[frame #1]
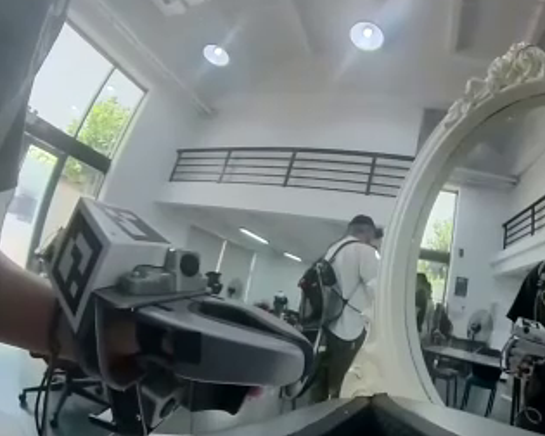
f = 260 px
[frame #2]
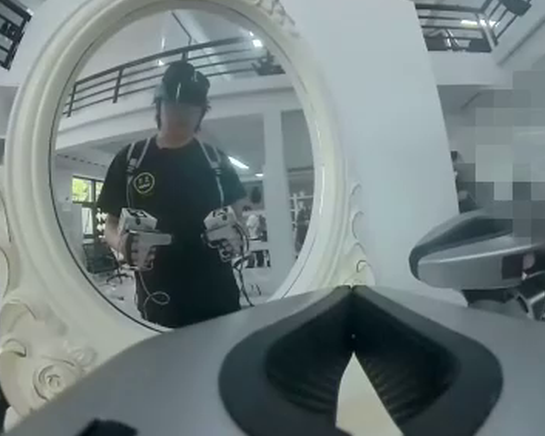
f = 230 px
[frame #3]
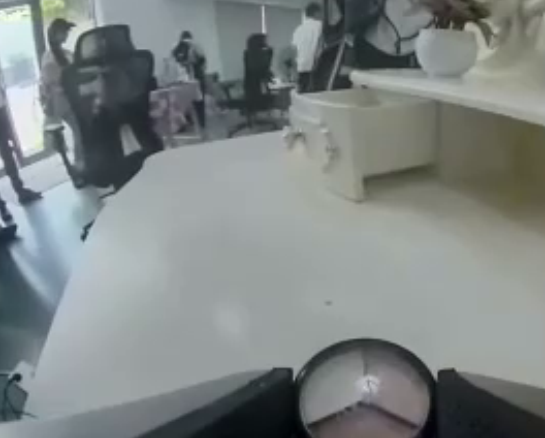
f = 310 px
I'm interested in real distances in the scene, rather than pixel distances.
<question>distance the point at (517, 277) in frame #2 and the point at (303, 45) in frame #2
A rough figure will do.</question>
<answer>0.6 meters.</answer>
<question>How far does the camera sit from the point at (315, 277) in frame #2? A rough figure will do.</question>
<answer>0.4 meters.</answer>
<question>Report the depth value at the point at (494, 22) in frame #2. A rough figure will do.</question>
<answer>1.4 meters.</answer>
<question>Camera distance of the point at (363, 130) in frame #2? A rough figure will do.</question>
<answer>0.7 meters.</answer>
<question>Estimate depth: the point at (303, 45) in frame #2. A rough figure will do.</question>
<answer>0.4 meters.</answer>
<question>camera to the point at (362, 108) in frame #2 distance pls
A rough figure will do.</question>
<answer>0.7 meters.</answer>
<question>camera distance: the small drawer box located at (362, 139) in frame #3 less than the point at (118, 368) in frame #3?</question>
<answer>No.</answer>
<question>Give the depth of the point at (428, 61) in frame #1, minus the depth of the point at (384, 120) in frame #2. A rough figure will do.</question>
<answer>2.8 meters.</answer>
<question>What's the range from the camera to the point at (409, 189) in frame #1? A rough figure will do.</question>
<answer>0.5 meters.</answer>
